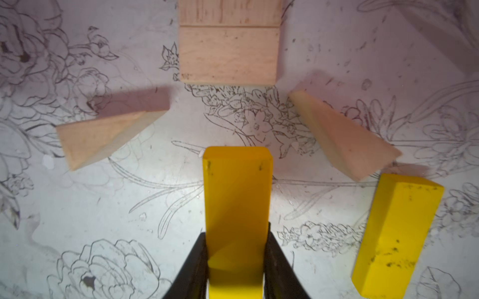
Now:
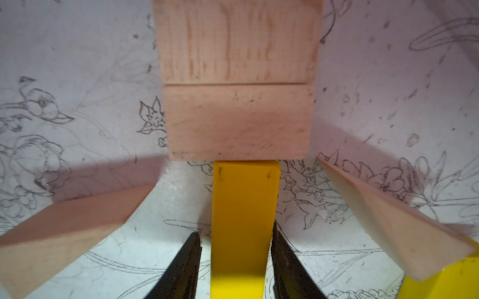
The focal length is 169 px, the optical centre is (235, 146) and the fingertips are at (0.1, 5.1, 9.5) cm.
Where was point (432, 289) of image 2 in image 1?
[388, 212]
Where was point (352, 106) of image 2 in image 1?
[315, 54]
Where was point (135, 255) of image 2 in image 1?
[148, 170]
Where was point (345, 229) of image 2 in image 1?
[314, 162]
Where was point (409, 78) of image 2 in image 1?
[358, 33]
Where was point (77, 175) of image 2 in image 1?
[115, 99]
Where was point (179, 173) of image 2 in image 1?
[186, 102]
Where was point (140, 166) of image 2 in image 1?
[159, 95]
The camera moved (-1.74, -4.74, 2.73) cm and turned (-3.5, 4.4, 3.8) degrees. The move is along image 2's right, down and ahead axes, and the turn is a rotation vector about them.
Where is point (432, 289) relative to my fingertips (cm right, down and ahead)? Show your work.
Same point in image 1: (388, 212)
Lens distortion: small
Corrected for the turn = (388, 212) rotated by (3.5, -4.4, -3.8) degrees = (367, 188)
Parallax in y = 188 - 289 = -101 px
Pixels from centre = 188 - 146 = 42 px
Depth = (focal length * move down - pixels from centre * move ahead) / parallax = (169 * (-4.74) - 42 * 2.73) / (-101) = (-801.06 - 114.66) / (-101) = -915.72 / (-101) = 9.1 cm
Right of the camera ~ 10.6 cm
Down from the camera ~ 7.2 cm
From the fingertips = (right, down, depth) - fingertips = (10.6, 7.2, 9.1) - (0.1, 5.1, 9.5) = (10.5, 2.1, -0.4) cm
Would the fingertips close on that exact spot? no
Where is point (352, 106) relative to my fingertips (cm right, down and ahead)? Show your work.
Same point in image 1: (315, 54)
Lens distortion: small
Corrected for the turn = (315, 54) rotated by (3.5, -4.4, -3.8) degrees = (296, 39)
Parallax in y = 39 - 106 = -67 px
Pixels from centre = 39 - 146 = -107 px
Depth = (focal length * move down - pixels from centre * move ahead) / parallax = (169 * (-4.74) - (-107) * 2.73) / (-67) = (-801.06 - (-292.11)) / (-67) = -508.95 / (-67) = 7.6 cm
Right of the camera = (x - centre x) * depth / focal length = (352 - 235) * 7.6 / 169 = 5.3 cm
Down from the camera = (y - centre y) * depth / focal length = (106 - 146) * 7.6 / 169 = -1.8 cm
From the fingertips = (right, down, depth) - fingertips = (5.3, -1.8, 7.6) - (0.1, 5.1, 9.5) = (5.2, -6.9, -1.9) cm
Would the fingertips close on that exact spot? no
